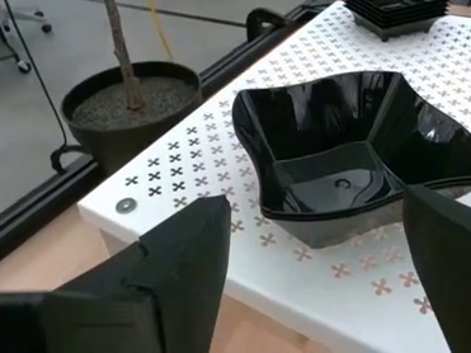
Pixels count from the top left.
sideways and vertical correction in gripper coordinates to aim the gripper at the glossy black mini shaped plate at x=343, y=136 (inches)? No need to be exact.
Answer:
The gripper should go 1 in to the right and 1 in down.
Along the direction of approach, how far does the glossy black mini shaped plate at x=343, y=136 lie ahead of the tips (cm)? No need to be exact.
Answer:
11 cm.
